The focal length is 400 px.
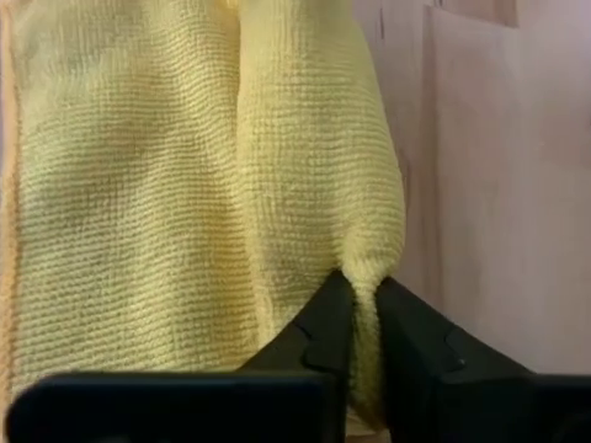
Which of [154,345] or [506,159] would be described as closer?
[154,345]

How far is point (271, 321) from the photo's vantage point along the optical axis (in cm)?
10.0

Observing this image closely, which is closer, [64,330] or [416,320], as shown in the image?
[416,320]

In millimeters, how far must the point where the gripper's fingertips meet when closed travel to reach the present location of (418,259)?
20

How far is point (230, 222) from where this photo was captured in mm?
108

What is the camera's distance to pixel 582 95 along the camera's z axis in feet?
0.466

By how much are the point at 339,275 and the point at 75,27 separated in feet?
0.347

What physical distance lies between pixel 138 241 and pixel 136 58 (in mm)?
57

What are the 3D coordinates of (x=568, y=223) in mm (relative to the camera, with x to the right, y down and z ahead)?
(91, 1, 124)

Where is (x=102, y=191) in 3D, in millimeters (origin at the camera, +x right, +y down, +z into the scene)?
(-51, -8, 110)

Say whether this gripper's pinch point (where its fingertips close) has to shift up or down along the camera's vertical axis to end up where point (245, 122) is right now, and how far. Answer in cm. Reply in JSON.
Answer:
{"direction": "up", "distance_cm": 4.6}

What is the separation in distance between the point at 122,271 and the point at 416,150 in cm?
9.2

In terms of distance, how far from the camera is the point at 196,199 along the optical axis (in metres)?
0.109

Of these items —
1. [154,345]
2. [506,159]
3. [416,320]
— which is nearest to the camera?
[416,320]

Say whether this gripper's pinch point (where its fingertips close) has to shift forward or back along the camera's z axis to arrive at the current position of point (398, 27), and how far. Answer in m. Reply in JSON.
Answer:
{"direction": "forward", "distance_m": 0.033}

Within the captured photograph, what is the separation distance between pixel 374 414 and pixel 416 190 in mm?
67

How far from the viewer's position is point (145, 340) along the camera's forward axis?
98 mm

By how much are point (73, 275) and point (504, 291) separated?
11.8 cm

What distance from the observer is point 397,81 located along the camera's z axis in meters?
0.133

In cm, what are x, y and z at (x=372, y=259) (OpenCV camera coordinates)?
(1.9, 0.9, 9.6)

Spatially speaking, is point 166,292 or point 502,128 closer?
point 166,292

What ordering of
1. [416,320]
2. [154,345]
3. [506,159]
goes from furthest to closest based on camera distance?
1. [506,159]
2. [154,345]
3. [416,320]

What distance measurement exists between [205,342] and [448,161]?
9.1 centimetres

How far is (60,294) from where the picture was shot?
10.1cm

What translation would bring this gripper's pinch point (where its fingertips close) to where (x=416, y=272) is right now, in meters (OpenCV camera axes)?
(0.015, -0.005, 0.005)

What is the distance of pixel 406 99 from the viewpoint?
0.432 ft

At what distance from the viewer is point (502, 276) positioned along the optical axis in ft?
0.380
